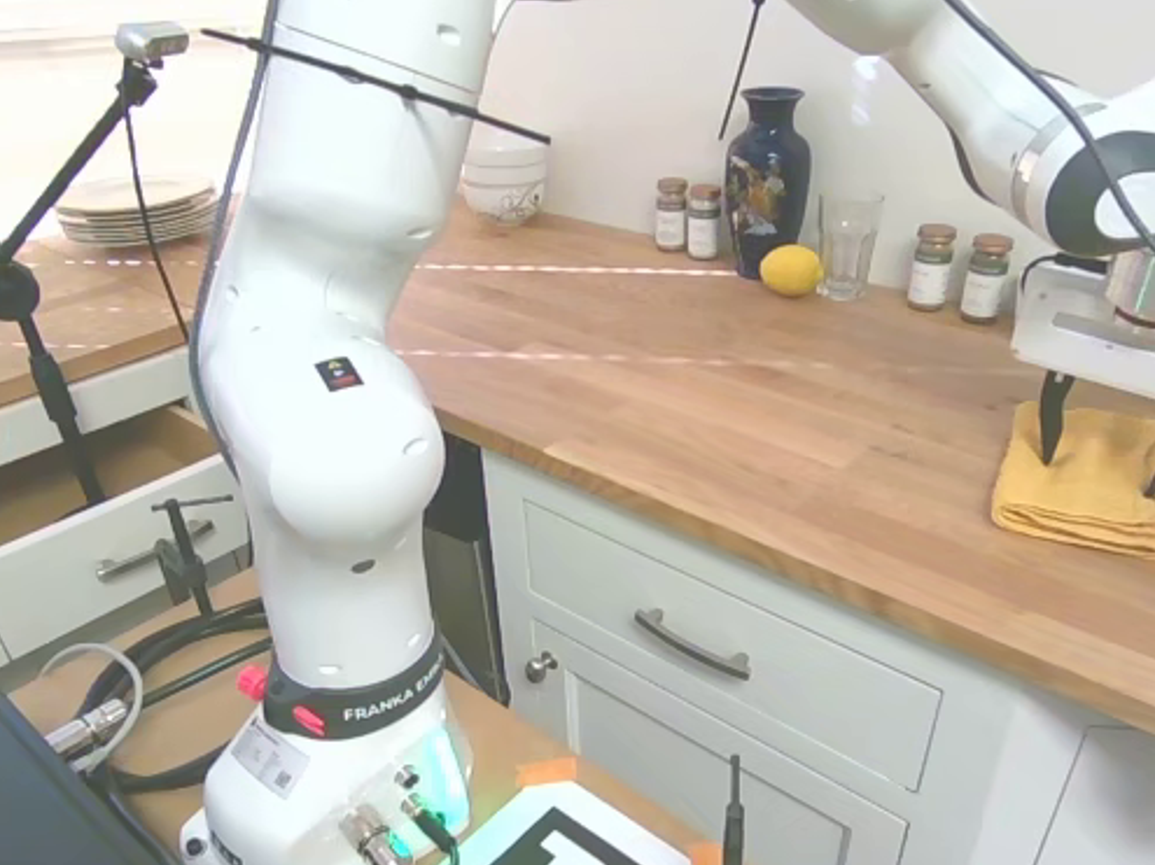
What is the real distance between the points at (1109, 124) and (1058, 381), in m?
0.245
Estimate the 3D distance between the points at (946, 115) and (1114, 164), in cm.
14.1
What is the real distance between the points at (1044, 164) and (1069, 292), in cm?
15.4
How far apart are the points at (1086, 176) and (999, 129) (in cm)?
10.0
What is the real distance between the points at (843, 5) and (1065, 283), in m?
0.335
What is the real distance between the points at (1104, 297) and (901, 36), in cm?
30.2
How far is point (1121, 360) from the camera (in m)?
0.733
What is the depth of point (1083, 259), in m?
0.729
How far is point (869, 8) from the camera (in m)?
0.518
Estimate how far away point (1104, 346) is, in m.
0.736
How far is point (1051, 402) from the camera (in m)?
0.796
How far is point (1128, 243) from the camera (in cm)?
61.5
